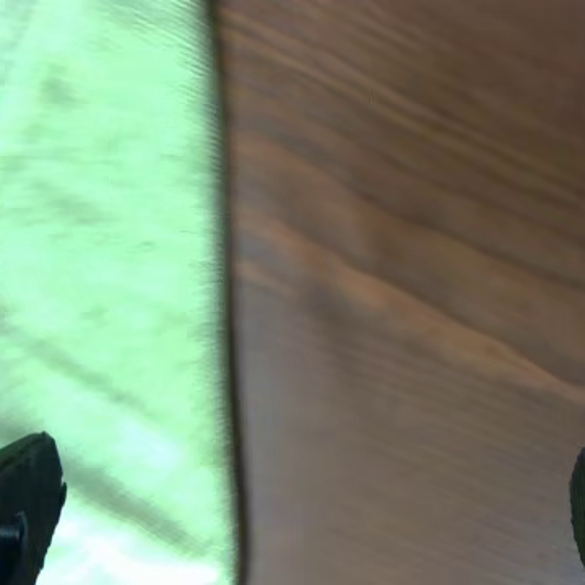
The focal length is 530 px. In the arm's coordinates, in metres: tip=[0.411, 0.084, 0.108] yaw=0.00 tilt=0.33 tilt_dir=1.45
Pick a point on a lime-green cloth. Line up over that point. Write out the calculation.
Lime-green cloth: at (12, 254)
Spot straight below the gripper: (300, 347)
Error right in the image ≈ -0.112 m
Error up in the image ≈ 0.036 m
Image right, in the arm's axes = (cos(yaw), sin(yaw)) = (cos(0.00), sin(0.00)) = (1.000, 0.000)
Image up, in the arm's axes = (-sin(yaw), cos(yaw)) = (0.000, 1.000)
Move = error right * image right + error up * image up = -0.112 * (1.000, 0.000) + 0.036 * (0.000, 1.000) = (-0.112, 0.036) m
New position = tip + move = (0.411, 0.084) + (-0.112, 0.036) = (0.299, 0.120) m
Length of the move = sqrt((-0.112)^2 + 0.036^2) = 0.118 m
Already lined up (within 0.02 m)? 0.118 >= 0.02, so no
